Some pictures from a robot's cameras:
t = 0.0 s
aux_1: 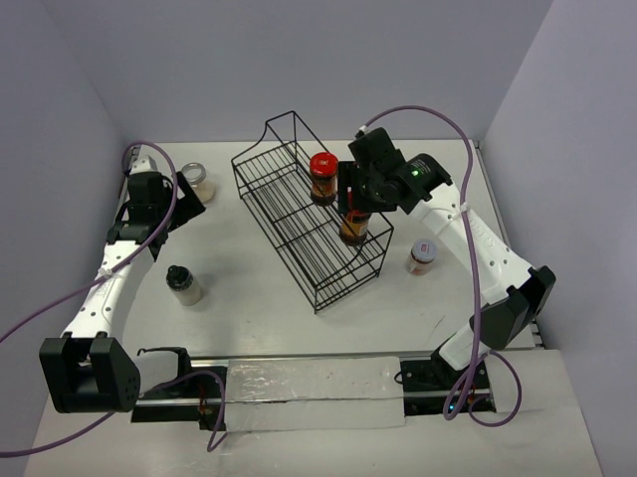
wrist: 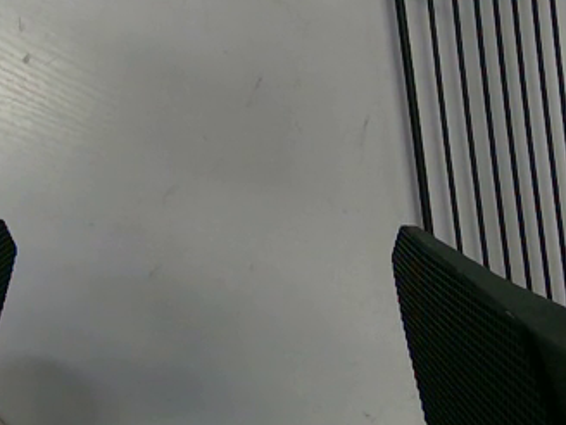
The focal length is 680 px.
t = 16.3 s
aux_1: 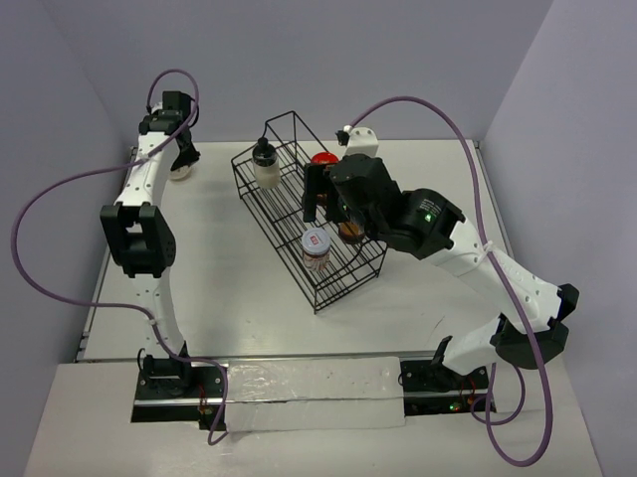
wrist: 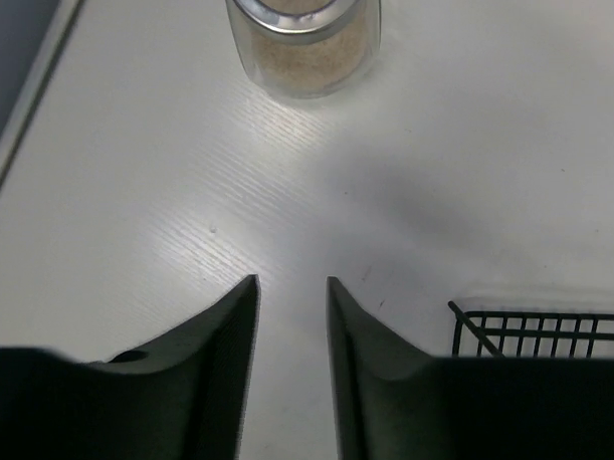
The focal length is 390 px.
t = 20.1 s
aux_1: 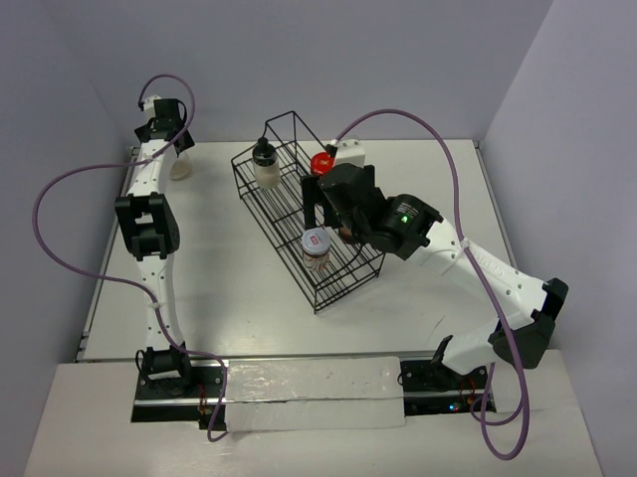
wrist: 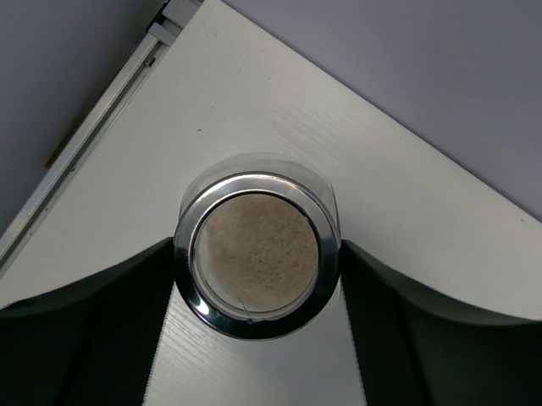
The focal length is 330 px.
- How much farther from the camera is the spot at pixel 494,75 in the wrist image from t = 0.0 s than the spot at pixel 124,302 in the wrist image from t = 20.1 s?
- 11.3 in
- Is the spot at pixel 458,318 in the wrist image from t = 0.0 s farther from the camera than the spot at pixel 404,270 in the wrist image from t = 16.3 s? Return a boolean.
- false
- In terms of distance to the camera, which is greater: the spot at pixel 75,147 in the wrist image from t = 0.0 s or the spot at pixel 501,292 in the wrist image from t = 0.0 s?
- the spot at pixel 75,147 in the wrist image from t = 0.0 s
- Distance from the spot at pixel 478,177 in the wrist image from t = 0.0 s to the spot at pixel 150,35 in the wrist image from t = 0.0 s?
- 7.7 in
